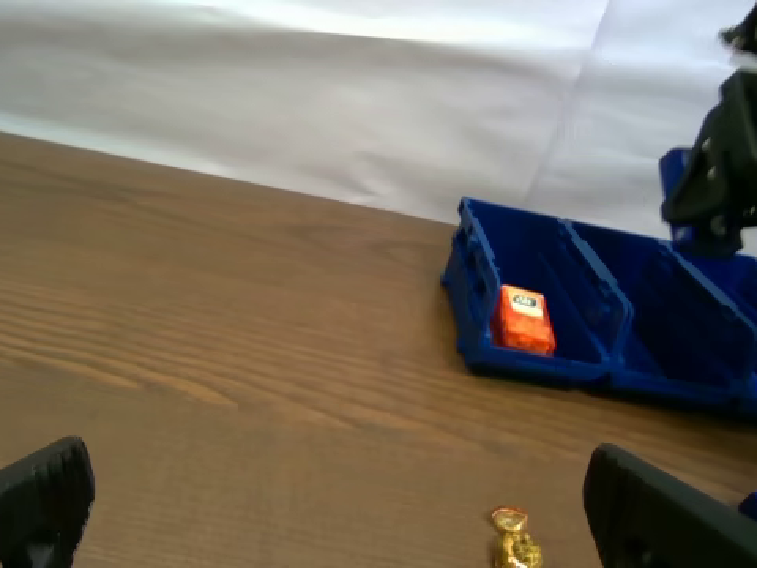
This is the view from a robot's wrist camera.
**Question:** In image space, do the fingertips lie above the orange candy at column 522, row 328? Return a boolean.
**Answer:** false

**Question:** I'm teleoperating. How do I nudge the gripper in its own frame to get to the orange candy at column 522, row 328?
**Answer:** right by 5.0 in; down by 4.8 in; forward by 10.2 in

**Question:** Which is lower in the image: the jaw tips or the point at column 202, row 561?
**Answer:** the point at column 202, row 561

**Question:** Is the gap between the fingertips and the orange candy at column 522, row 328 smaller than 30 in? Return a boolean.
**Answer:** true

